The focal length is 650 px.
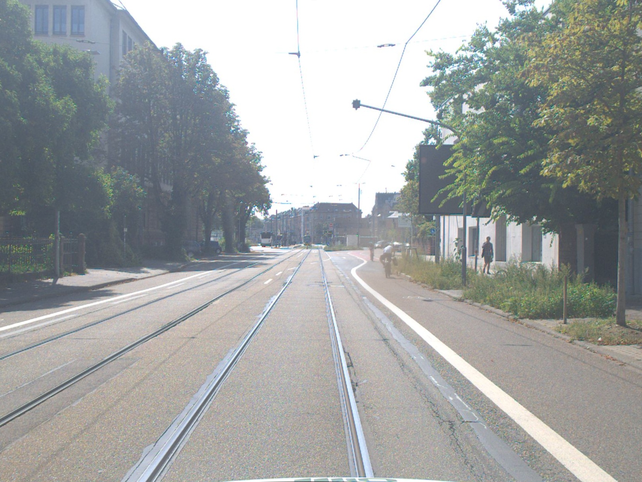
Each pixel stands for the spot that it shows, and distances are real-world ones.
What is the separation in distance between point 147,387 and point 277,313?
24.0 feet

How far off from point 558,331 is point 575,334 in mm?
499

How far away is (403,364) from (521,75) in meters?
5.29

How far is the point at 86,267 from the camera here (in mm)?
29456

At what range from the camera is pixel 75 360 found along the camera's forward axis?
335 inches

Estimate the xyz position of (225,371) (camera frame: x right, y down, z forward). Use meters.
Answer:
(-1.17, 1.51, 7.88)

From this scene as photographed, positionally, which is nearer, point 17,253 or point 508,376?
point 508,376

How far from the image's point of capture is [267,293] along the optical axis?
19171mm

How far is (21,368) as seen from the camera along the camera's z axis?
8.00m

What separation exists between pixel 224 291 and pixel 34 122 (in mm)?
7922

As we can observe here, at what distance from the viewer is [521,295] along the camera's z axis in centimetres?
1506

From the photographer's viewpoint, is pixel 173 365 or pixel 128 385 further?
pixel 173 365

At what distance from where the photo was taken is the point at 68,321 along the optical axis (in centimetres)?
1269

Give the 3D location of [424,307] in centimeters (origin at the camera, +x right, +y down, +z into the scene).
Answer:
(256, 156, 1608)

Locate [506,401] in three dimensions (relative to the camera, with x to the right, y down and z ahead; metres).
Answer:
(1.83, 1.50, 6.42)

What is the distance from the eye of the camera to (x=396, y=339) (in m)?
10.5

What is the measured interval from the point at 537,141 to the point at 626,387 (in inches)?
576

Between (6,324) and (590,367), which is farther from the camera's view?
(6,324)

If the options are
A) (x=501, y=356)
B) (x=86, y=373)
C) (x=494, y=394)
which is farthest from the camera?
(x=501, y=356)

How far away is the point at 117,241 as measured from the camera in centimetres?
3677

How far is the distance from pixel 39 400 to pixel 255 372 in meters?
2.44

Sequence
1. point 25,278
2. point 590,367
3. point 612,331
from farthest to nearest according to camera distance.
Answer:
point 25,278, point 612,331, point 590,367

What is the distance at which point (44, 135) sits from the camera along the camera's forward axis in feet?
67.0
